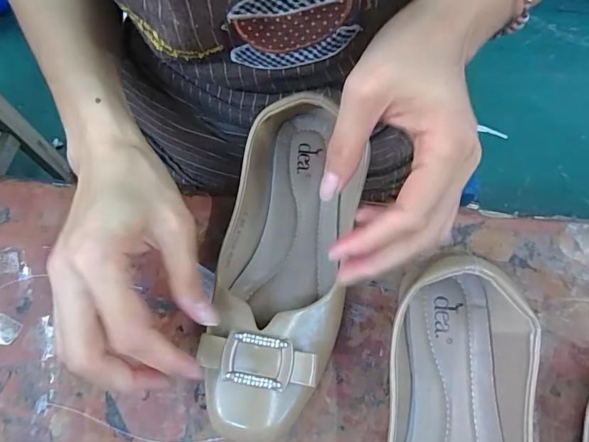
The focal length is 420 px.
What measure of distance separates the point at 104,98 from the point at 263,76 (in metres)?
0.10

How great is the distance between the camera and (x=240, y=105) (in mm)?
334

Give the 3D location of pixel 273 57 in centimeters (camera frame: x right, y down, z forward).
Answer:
(-1.4, -10.6, 27.2)

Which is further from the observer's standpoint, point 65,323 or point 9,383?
point 9,383

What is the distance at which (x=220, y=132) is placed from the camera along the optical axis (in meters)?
0.35

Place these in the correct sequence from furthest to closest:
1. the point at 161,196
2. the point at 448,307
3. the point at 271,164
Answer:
the point at 271,164 → the point at 448,307 → the point at 161,196

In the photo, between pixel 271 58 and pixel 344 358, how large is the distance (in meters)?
0.20

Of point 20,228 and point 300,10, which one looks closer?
point 300,10

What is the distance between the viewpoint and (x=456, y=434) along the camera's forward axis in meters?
0.26

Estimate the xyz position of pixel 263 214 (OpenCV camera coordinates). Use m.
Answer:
(-0.024, -0.005, 0.307)

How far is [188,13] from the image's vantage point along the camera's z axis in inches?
8.02

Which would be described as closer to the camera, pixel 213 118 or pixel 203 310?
pixel 203 310

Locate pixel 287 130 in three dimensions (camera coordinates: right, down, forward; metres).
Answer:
(-0.006, -0.072, 0.334)

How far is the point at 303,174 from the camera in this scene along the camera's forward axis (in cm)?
32.2

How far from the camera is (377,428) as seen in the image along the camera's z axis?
0.887 feet

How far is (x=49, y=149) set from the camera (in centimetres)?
96.5

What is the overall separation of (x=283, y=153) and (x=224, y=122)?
0.06 metres

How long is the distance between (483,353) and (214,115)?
265 mm

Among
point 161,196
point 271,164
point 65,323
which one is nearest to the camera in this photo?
point 65,323

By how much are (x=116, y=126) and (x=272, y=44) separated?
0.11 metres

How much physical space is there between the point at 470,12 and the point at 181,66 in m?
0.18

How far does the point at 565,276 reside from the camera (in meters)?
0.31

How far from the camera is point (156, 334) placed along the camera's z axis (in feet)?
0.64
